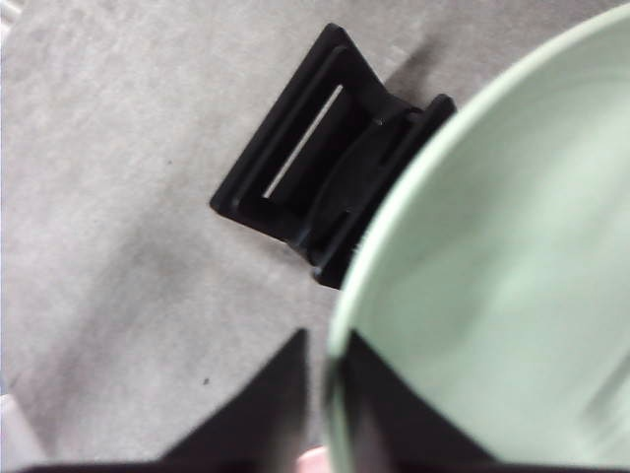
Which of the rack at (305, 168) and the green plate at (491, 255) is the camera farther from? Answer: the rack
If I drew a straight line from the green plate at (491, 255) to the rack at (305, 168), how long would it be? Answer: 142 mm
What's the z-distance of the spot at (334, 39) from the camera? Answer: 211 mm
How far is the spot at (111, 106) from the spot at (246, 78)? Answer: 150 mm
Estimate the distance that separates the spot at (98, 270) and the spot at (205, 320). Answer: 123 mm
